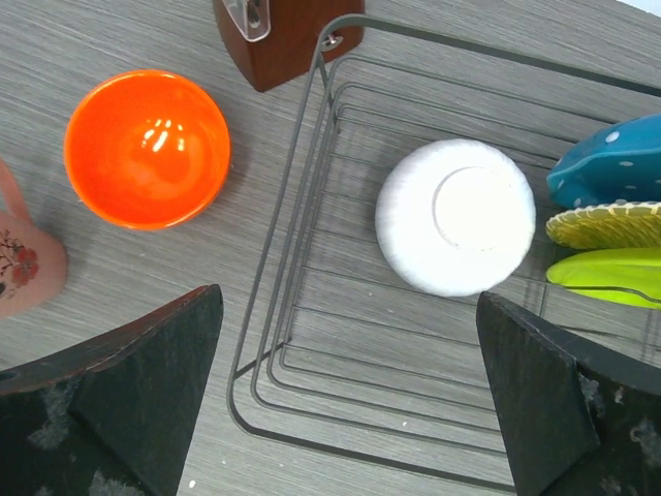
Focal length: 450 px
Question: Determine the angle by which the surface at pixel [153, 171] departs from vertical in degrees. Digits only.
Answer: 88

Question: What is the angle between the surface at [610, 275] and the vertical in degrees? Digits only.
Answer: 8

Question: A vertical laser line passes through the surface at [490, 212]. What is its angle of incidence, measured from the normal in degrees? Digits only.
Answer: 5

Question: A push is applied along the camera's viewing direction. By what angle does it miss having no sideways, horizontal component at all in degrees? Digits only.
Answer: 4

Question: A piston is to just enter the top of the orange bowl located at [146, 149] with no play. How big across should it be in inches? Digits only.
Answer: 4.0

